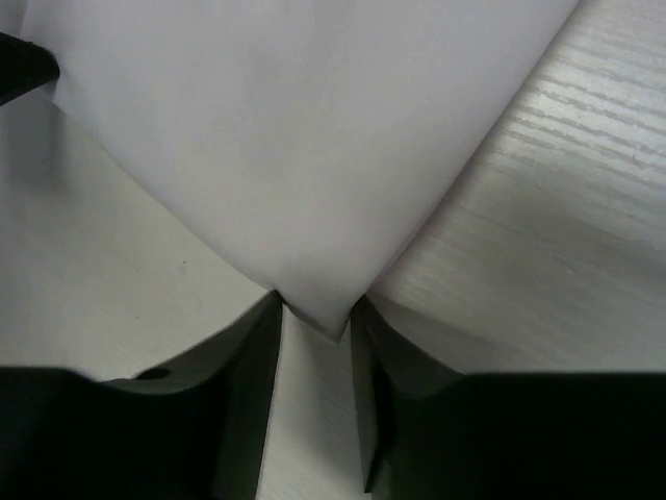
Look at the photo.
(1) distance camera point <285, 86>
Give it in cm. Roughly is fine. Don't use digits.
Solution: Fourteen centimetres
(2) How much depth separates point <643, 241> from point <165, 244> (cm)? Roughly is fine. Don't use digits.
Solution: Eight centimetres
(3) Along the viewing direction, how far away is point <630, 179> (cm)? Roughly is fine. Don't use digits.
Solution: Eleven centimetres
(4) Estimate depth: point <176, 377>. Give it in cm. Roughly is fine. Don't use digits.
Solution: Seven centimetres
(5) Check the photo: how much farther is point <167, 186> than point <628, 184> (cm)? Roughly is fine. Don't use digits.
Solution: Seven centimetres
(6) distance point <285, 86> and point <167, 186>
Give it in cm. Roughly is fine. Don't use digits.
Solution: Seven centimetres
